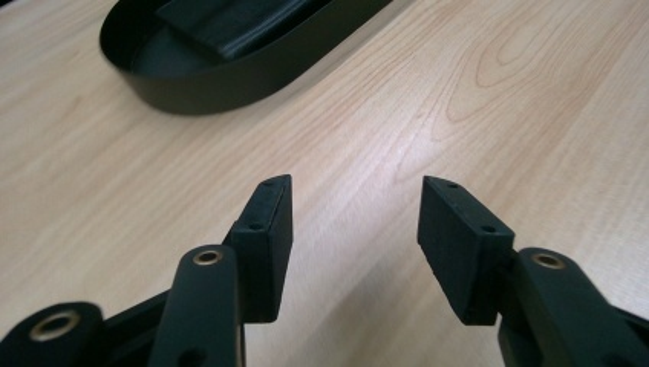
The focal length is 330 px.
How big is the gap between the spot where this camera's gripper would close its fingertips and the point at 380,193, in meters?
0.04

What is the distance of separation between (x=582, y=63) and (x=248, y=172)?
186mm

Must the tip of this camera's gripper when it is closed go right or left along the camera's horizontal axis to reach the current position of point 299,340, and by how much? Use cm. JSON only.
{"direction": "left", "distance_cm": 1.9}

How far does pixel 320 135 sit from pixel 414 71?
69 mm

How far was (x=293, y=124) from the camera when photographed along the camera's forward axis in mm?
188

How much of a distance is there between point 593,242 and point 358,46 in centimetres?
16.4

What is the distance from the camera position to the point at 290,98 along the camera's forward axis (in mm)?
200

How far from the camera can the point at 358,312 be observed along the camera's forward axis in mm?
128

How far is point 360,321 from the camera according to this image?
0.13m

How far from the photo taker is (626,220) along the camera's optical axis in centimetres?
12.9

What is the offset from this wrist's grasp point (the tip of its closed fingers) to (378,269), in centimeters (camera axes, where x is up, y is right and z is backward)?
(-2.8, 1.3, -2.2)

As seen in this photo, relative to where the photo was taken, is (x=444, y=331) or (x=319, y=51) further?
(x=319, y=51)

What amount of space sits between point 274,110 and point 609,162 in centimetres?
16.6

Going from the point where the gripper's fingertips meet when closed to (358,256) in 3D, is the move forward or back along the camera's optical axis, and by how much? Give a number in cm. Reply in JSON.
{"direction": "forward", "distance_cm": 2.7}

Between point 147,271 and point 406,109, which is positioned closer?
point 147,271

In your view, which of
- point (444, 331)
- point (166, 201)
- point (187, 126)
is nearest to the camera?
point (444, 331)

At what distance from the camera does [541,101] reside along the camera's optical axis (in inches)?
6.55

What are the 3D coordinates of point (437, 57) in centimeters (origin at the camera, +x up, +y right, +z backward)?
(7.5, 6.7, -19.7)

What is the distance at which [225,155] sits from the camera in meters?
0.18

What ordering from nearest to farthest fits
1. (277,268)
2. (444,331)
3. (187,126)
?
(277,268), (444,331), (187,126)

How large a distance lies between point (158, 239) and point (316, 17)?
0.484 feet

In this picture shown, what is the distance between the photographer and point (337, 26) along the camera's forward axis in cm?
20.7

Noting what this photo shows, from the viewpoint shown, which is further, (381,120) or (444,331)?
(381,120)

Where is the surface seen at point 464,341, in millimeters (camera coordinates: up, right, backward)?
(-56, 49, -117)

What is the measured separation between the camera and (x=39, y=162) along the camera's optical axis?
20.7 centimetres

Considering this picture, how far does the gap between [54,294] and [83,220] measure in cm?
3.8

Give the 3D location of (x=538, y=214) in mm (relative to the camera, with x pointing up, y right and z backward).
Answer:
(-13, 88, -137)
